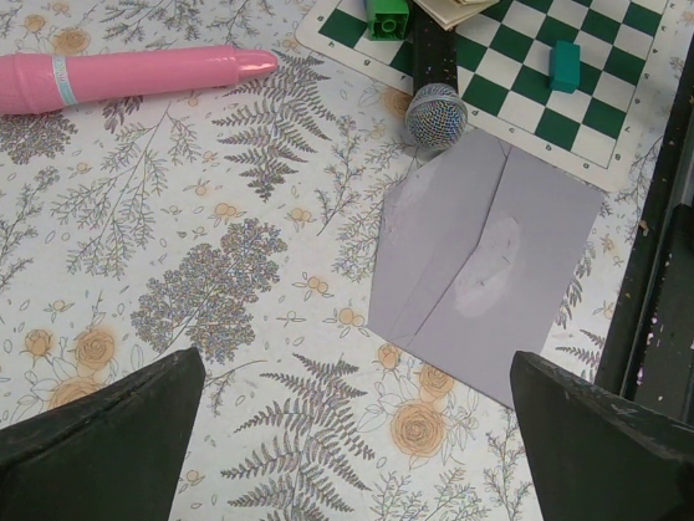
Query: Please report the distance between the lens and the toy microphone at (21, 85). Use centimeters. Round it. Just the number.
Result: 40
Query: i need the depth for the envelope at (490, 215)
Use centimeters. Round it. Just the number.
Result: 45
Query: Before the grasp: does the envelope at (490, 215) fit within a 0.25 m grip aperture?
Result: yes
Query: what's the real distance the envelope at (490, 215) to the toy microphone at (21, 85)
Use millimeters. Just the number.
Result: 383
